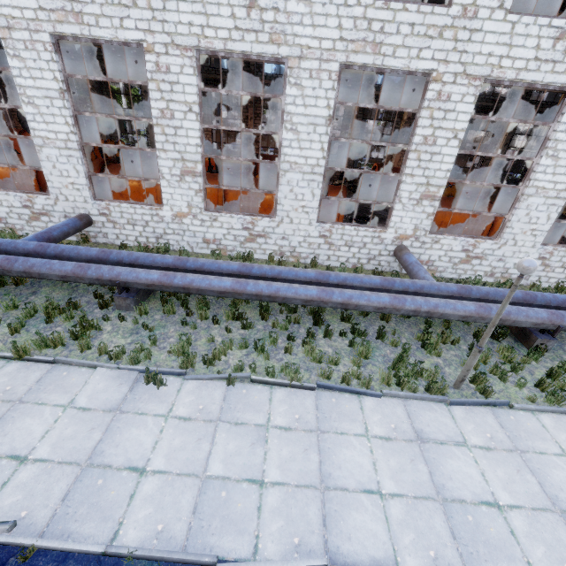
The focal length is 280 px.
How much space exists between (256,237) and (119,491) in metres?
9.03

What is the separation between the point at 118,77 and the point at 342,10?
23.8m

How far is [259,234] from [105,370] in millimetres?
7281

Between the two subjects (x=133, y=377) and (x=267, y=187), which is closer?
(x=133, y=377)

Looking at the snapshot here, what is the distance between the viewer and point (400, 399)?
6480mm

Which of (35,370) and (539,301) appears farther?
(539,301)

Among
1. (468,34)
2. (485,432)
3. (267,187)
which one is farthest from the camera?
(267,187)

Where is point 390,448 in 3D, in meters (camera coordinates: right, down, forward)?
(2.07, 3.20, 5.46)

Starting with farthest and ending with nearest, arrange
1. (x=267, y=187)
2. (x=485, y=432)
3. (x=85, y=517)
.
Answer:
(x=267, y=187) > (x=485, y=432) > (x=85, y=517)

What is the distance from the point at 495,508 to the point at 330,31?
11999 millimetres

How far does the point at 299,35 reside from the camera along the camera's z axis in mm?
8469

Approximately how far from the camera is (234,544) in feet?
13.3

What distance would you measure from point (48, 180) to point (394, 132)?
85.1 feet

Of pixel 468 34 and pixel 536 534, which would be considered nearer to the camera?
pixel 536 534

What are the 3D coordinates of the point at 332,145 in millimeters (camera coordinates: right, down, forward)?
(9192, -25755, 53000)

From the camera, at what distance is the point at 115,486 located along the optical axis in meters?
4.52

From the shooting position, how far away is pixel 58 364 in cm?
648

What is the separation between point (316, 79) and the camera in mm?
8977

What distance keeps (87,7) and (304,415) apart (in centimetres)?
1282

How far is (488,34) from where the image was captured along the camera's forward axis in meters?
8.25

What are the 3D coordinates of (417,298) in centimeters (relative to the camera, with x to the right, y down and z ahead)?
(378, 43, 793)

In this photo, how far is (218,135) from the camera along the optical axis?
27219mm

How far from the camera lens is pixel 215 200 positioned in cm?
1391
